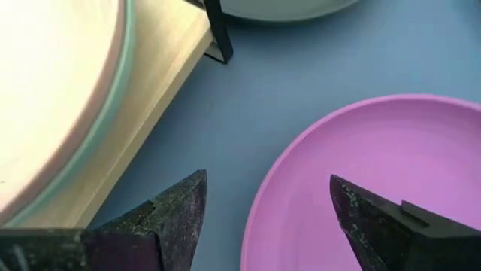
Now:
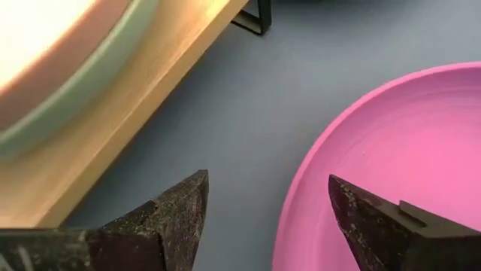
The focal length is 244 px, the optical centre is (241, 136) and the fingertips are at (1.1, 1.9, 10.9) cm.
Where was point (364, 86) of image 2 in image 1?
[321, 109]
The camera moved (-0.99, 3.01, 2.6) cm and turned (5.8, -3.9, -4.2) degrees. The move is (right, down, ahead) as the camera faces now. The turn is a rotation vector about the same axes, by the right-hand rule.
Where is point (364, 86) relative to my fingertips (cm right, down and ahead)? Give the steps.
Same point in image 1: (321, 109)
Lens distortion: small
With the camera's turn undone = (321, 109) rotated by (-5.8, 3.9, 4.2) degrees = (340, 140)
Disparity in y = 140 - 86 = 54 px
Pixels from centre = 140 - 136 = 4 px
Depth = (focal length × move down - pixels from centre × move ahead) / disparity = (244 × 3.01 - 4 × 2.6) / 54 = (734.44 - 10.4) / 54 = 724.04 / 54 = 13.4 cm
Right of the camera = (x - centre x) × depth / focal length = (364 - 241) × 13.4 / 244 = 6.8 cm
Down from the camera = (y - centre y) × depth / focal length = (86 - 136) × 13.4 / 244 = -2.7 cm
From the fingertips = (right, down, depth) - fingertips = (6.8, -2.7, 13.4) - (1.1, 1.9, 10.9) = (5.7, -4.6, 2.5) cm
If I closed now, would that point be between the fingertips? no
